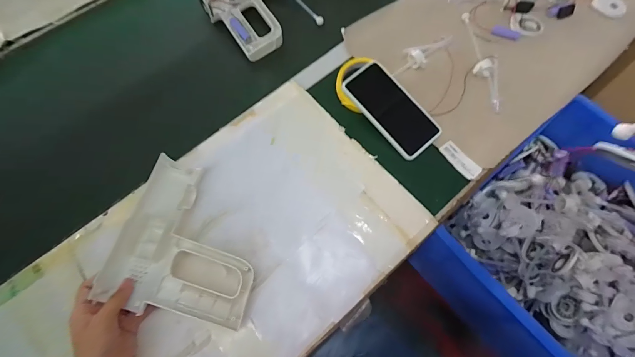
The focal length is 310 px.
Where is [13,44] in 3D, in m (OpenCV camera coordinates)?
(-0.694, -0.306, 0.703)

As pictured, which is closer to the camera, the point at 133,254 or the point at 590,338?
the point at 133,254

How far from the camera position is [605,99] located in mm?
652

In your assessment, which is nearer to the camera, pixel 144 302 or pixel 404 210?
pixel 144 302

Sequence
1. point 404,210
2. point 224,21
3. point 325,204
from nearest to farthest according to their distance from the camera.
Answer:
point 404,210, point 325,204, point 224,21

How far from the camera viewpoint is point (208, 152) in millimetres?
492

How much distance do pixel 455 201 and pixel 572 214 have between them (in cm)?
23.3

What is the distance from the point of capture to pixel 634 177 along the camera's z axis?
1.906 ft

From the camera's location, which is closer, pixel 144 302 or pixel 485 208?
pixel 144 302

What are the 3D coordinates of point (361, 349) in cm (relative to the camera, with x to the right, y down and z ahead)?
(7.4, 28.8, 52.0)

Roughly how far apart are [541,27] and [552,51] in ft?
0.188

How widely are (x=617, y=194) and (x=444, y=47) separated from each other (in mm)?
451

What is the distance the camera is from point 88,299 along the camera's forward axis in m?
0.400

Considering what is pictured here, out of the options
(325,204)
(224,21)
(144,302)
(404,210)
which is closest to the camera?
(144,302)

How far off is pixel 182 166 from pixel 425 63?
0.441 meters

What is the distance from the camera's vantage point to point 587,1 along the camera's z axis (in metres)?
0.603

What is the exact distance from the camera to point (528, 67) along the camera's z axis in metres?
0.551

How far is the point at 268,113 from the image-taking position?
0.522 m

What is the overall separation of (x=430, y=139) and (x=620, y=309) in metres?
0.420

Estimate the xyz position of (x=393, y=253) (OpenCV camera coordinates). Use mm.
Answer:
(113, 111, 455)

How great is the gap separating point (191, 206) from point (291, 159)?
17.0 centimetres

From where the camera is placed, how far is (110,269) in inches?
15.88

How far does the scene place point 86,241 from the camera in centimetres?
47.7
